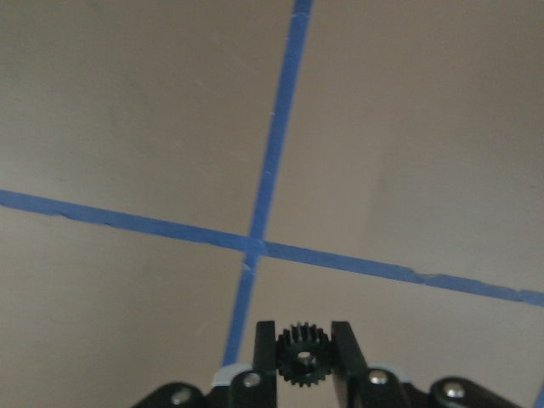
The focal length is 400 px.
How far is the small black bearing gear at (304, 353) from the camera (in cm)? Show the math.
Real span ≈ 1.8 cm
Opposite edges: (277, 355), (330, 353)
Span in the image = sqrt((330 - 277)^2 + (355 - 353)^2) = 53 px
Depth = focal length * real span / span in the image = 400 * 1.8 / 53 = 13.6 cm
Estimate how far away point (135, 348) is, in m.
0.260
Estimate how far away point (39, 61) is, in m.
0.212
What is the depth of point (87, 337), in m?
0.255
